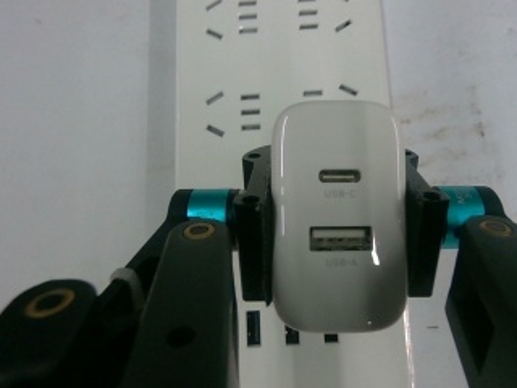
Determine the length of the white USB charger at 338,214.
about 6.1 centimetres

how wide would u say the white USB charger at 338,214 is
about 3.3 centimetres

